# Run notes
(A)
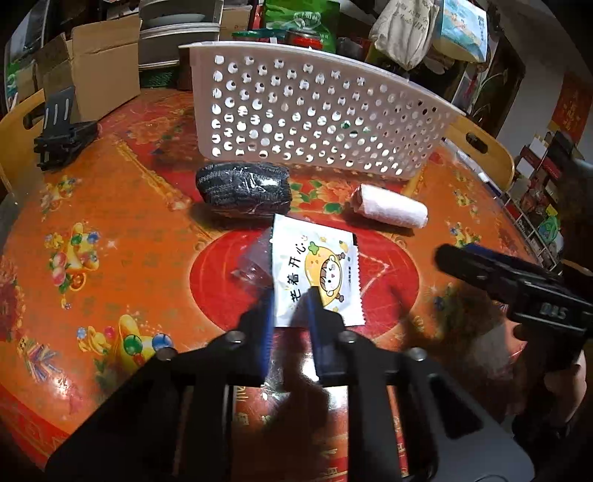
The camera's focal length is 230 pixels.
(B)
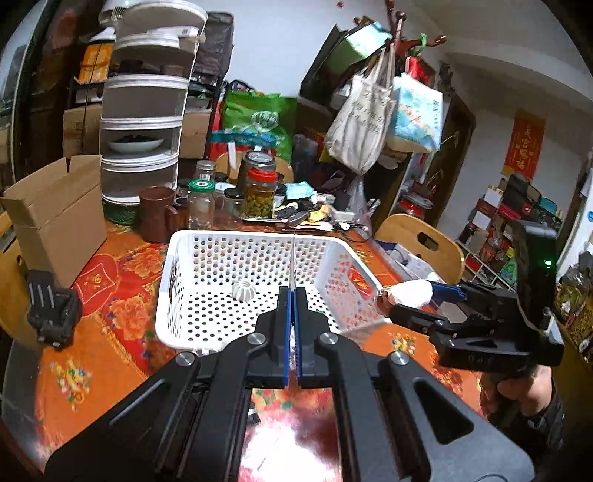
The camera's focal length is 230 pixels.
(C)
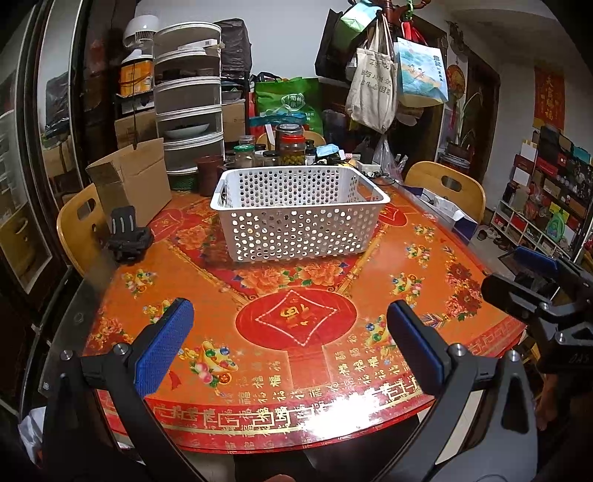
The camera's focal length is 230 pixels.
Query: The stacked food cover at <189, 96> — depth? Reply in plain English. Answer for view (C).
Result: Around 0.565 metres.
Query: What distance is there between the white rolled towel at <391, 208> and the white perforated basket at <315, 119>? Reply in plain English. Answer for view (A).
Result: They're about 0.103 metres apart.
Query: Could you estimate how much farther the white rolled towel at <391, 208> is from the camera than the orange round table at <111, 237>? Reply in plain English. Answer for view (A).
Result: 0.045 metres behind.
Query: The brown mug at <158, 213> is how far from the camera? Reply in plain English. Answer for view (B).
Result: 0.442 metres from the camera.
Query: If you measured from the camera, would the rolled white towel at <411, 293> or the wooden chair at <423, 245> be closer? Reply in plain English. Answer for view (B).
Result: The rolled white towel sits closer.
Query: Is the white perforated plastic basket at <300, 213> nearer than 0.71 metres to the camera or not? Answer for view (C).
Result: Yes
